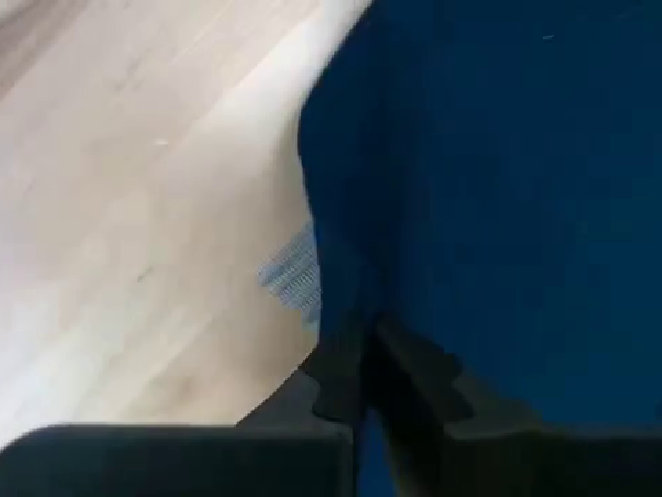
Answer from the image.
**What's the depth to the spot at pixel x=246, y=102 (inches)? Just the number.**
5.5

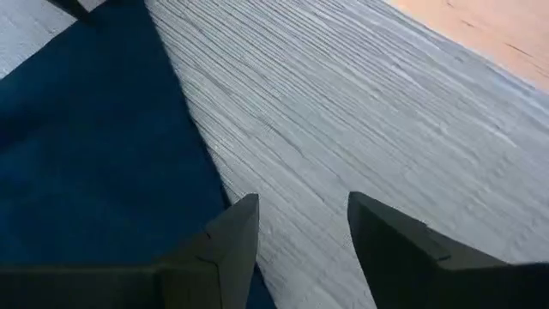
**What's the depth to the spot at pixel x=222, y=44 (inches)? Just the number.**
6.7

